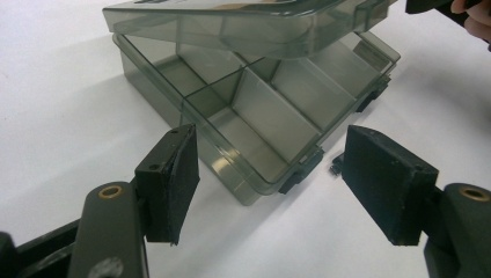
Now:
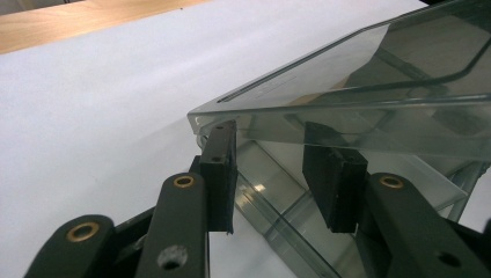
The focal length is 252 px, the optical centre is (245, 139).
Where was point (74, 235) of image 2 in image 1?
on the gripper
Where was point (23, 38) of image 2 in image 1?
out of view
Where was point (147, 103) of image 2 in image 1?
[72, 15]
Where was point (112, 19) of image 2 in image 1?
out of view
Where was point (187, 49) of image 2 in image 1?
out of view
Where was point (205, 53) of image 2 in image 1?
out of view
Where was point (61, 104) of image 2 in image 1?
out of view
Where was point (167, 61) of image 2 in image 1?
out of view
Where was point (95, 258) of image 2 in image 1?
on the gripper
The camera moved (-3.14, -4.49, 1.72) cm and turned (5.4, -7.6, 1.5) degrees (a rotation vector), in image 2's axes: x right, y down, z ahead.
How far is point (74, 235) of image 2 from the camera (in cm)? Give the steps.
Match in image 1: it moves with the camera, so can't triangulate
Depth ≈ 5.7 cm
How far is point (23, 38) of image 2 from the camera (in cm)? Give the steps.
Match in image 1: out of view, so can't triangulate
Depth ≈ 25.2 cm
